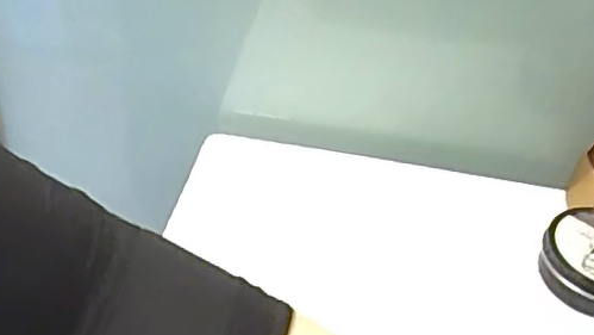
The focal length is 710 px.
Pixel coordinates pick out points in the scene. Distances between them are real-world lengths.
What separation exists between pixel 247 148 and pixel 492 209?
0.23 metres

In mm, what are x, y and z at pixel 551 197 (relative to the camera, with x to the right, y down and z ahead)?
(223, 26, 619)

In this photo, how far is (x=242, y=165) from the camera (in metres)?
0.64

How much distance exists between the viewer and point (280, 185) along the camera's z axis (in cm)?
65.2

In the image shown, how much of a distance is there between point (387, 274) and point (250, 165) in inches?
6.84

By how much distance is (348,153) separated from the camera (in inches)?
24.64

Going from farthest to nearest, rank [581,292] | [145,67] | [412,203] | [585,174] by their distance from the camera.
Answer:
[145,67] → [412,203] → [585,174] → [581,292]

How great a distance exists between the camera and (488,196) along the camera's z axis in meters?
0.63

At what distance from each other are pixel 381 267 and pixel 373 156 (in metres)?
0.12

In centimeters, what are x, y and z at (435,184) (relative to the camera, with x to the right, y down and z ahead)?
(12.3, 1.5, 63.1)

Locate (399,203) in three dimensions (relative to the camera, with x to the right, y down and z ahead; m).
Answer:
(0.094, 0.033, 0.650)

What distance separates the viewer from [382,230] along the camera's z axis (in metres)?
0.67

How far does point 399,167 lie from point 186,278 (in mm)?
358

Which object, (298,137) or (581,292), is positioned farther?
(298,137)

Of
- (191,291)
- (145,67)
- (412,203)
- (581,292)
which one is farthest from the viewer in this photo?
(145,67)

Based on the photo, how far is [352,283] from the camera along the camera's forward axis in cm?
69.7

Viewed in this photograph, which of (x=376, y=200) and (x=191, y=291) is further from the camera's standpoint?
(x=376, y=200)

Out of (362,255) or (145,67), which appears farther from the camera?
(145,67)

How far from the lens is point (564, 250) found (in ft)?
1.70

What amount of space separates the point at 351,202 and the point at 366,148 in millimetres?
57

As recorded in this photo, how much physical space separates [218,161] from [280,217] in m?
0.08

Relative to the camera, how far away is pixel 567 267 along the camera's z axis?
0.51 m

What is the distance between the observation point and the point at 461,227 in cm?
65.2
